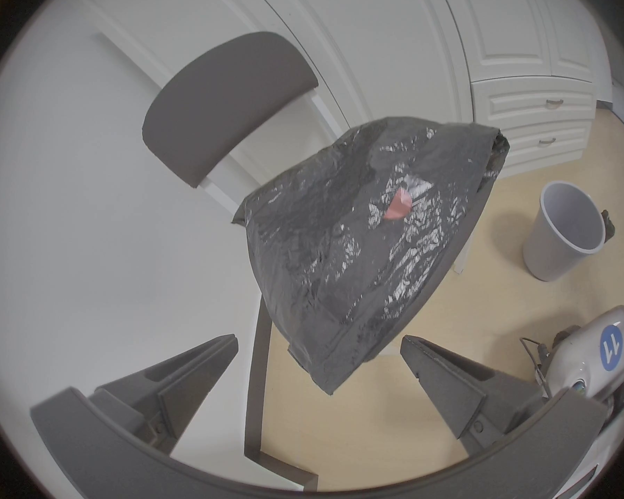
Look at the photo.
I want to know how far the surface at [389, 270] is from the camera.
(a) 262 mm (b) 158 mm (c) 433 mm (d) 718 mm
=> b
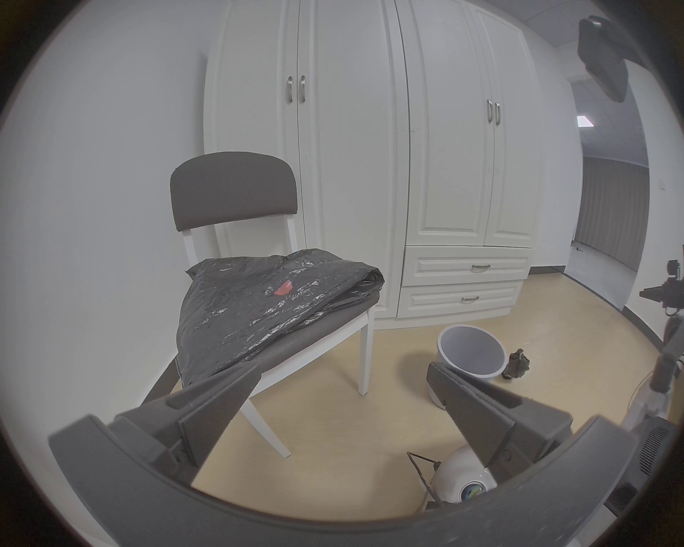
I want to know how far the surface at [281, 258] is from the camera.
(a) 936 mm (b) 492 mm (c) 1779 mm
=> b
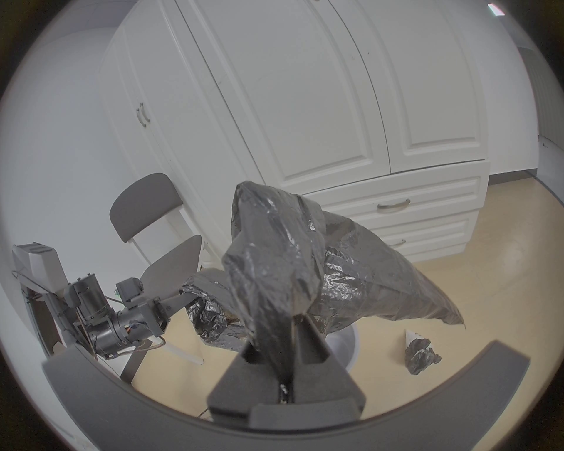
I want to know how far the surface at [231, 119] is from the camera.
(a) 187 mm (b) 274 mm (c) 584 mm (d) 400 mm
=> d
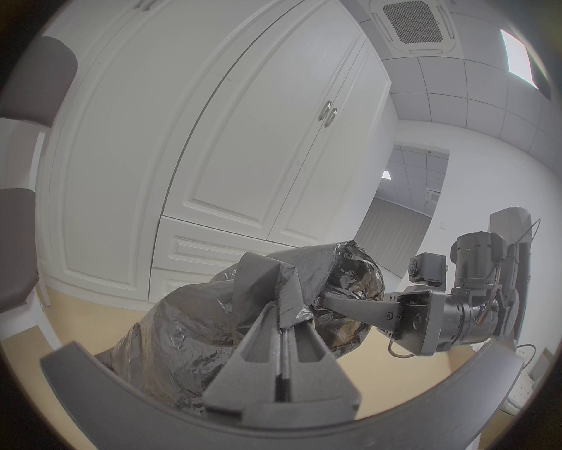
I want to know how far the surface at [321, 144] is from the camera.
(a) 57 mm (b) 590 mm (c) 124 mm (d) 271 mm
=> b
